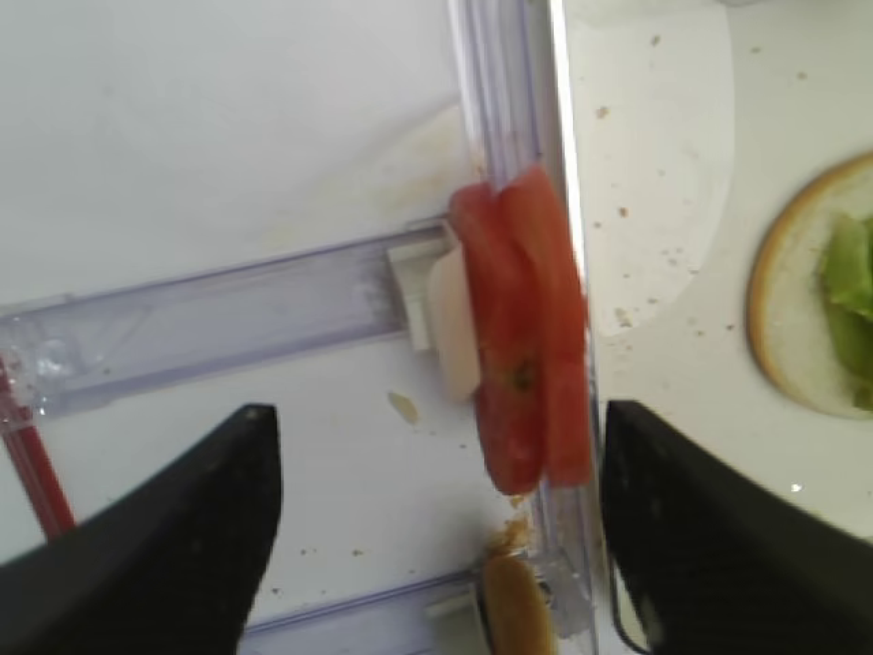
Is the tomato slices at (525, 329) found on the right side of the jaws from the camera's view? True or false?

True

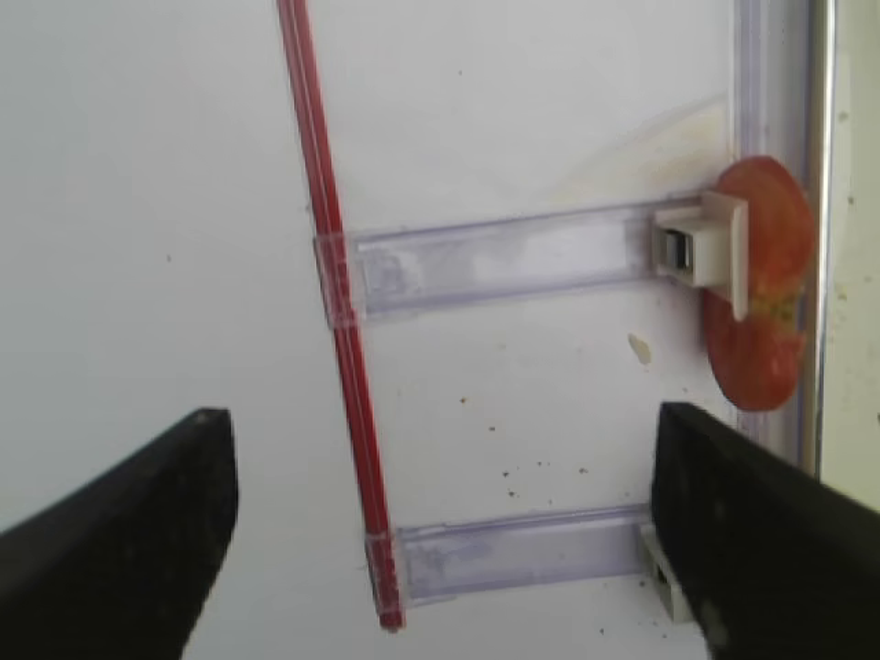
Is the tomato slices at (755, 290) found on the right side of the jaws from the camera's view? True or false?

True

